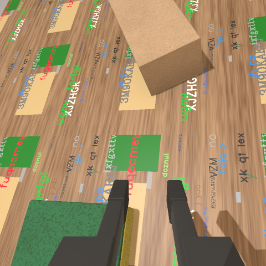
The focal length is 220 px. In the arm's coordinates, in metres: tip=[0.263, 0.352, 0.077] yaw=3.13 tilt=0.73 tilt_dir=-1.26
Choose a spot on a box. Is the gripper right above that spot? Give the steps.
Box: at (159, 41)
Going straight down, the gripper lands at: (177, 211)
Offset right in the picture ≈ -0.004 m
Offset up in the picture ≈ 0.181 m
Picture right, in the arm's axes = (cos(yaw), sin(yaw)) = (cos(3.13), sin(3.13)) = (-1.000, 0.012)
Picture up, in the arm's axes = (-sin(yaw), cos(yaw)) = (-0.012, -1.000)
Move = offset right × picture right + offset up × picture up = -0.004 × (-1.000, 0.012) + 0.181 × (-0.012, -1.000) = (0.002, -0.181) m
Target = tip + move = (0.263, 0.352) + (0.002, -0.181) = (0.265, 0.171) m
Length of the move = √(0.002² + (-0.181)²) = 0.181 m
Lined up (within 0.02 m)? 0.181 ≥ 0.02, so no
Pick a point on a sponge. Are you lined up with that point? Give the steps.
Sponge: at (60, 223)
Going straight down, the gripper lands at: (177, 211)
Offset right in the picture ≈ -0.117 m
Offset up in the picture ≈ -0.012 m
Picture right, in the arm's axes = (cos(yaw), sin(yaw)) = (cos(3.13), sin(3.13)) = (-1.000, 0.012)
Picture up, in the arm's axes = (-sin(yaw), cos(yaw)) = (-0.012, -1.000)
Move = offset right × picture right + offset up × picture up = -0.117 × (-1.000, 0.012) + (-0.012) × (-0.012, -1.000) = (0.117, 0.011) m
Target = tip + move = (0.263, 0.352) + (0.117, 0.011) = (0.380, 0.363) m
Length of the move = √(0.117² + 0.011²) = 0.118 m
Lined up (within 0.02 m)? 0.118 ≥ 0.02, so no
